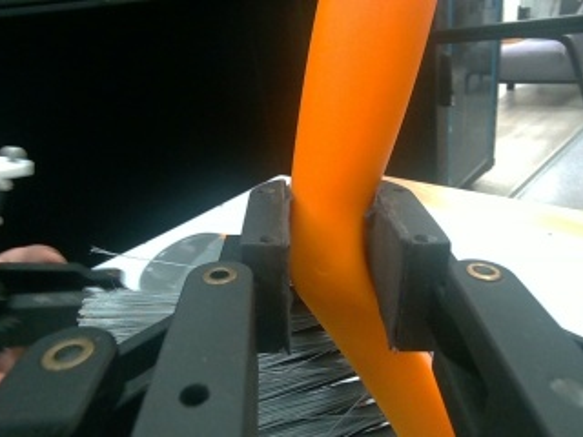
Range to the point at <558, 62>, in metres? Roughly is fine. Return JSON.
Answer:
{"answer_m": 2.64}
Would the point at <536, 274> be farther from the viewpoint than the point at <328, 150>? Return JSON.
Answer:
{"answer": true}
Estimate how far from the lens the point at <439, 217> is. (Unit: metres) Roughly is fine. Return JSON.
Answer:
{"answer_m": 0.46}
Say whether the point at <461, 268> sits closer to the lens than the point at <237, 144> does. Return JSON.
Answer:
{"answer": true}
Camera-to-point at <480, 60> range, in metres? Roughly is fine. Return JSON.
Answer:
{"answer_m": 1.61}
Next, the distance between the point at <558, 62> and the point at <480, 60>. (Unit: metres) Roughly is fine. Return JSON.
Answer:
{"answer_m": 1.52}
